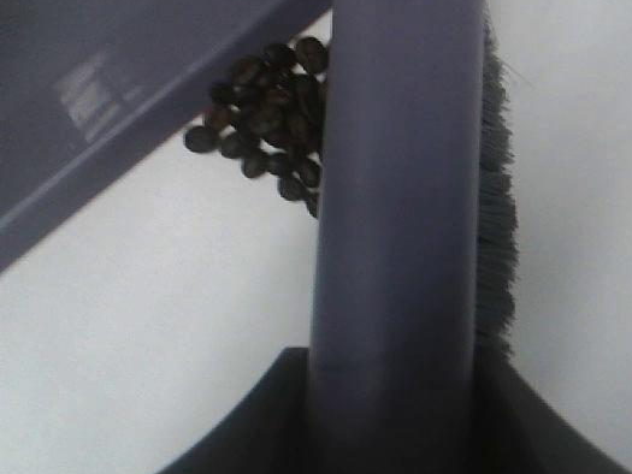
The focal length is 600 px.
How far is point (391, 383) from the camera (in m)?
0.095
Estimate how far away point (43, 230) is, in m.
0.179
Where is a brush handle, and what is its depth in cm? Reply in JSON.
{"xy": [391, 342], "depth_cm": 9.6}
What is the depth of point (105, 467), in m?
0.180
